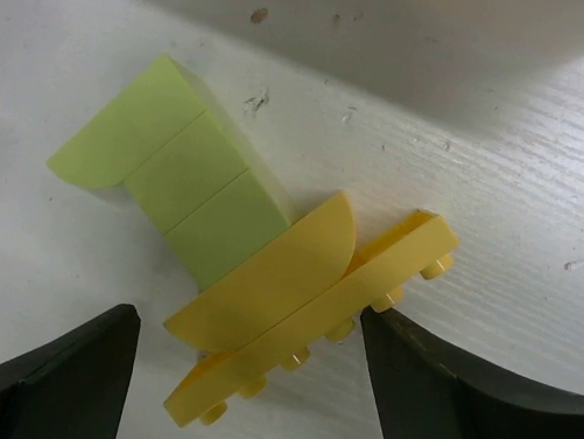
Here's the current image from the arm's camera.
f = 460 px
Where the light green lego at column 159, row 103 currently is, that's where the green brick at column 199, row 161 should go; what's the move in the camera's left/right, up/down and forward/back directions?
left: 11 mm, then up: 15 mm, then back: 1 mm

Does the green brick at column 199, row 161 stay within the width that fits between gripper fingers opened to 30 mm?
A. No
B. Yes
B

